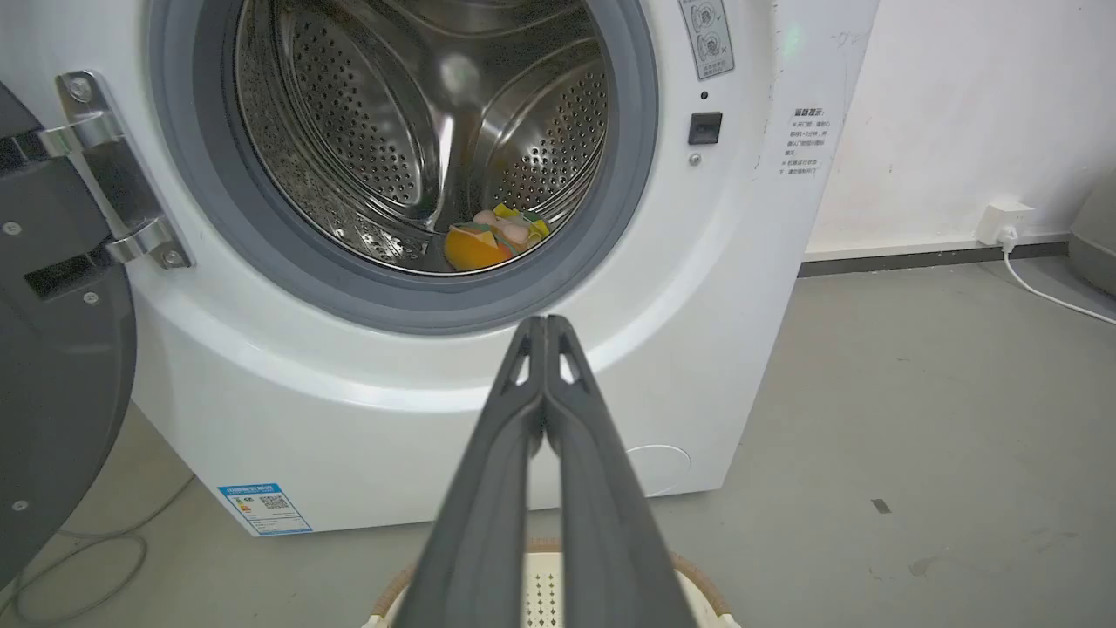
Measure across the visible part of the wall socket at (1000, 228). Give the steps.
Actual span: about 11.0 cm
Opposite edges: (992, 245), (1014, 201)
Span in pixels = sqrt((1014 - 992)^2 + (245 - 201)^2) = 49 px
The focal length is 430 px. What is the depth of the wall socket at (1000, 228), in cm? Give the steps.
Depth = focal length * actual span / span in pixels = 430 * 11.0 / 49 = 96.5 cm
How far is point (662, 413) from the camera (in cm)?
45.7
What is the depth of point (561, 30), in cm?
58.9
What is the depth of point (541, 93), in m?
0.64
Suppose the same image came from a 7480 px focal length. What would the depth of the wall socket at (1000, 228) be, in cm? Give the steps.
Depth = focal length * actual span / span in pixels = 7480 * 11.0 / 49 = 1679.2 cm
